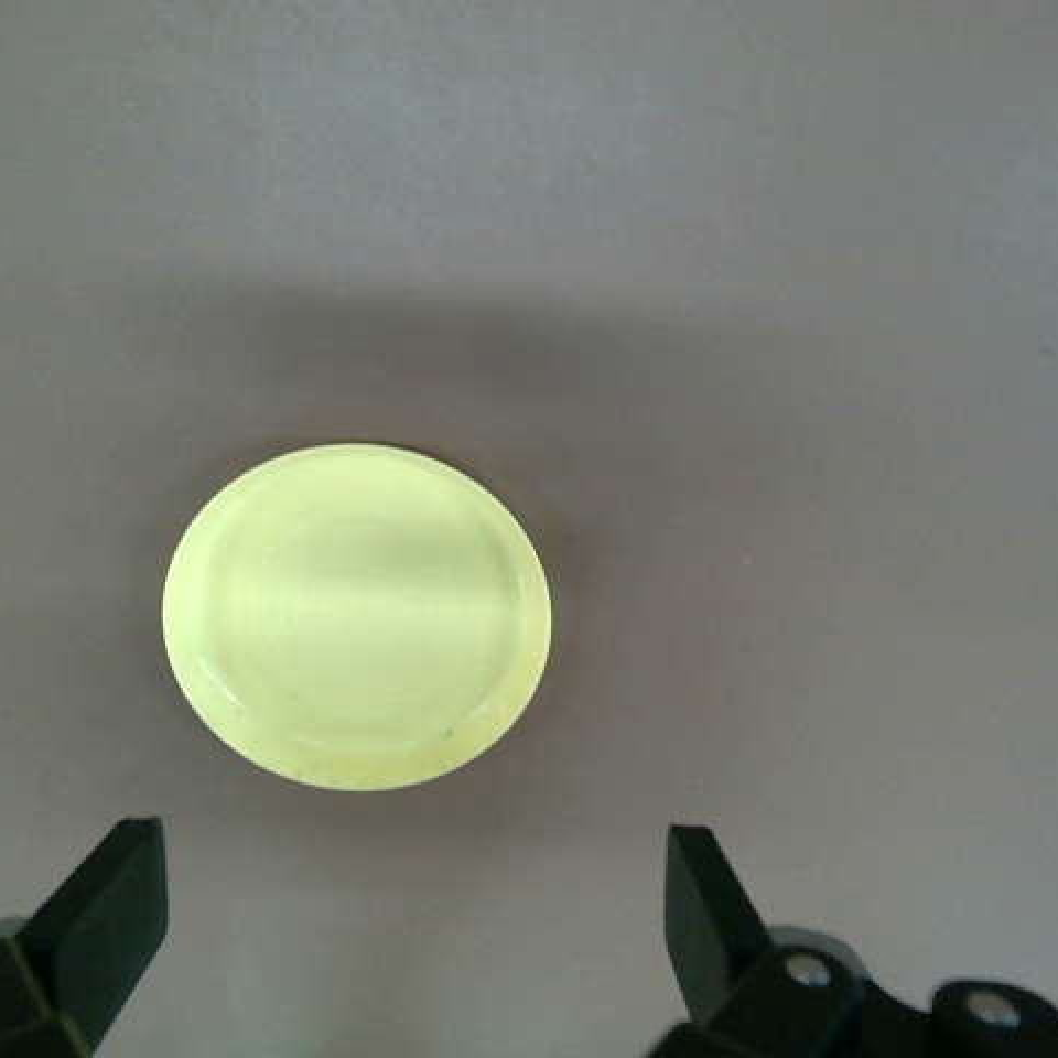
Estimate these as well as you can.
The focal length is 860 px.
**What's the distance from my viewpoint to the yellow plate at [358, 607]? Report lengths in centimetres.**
about 42.5 centimetres

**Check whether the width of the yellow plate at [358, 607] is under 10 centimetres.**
no

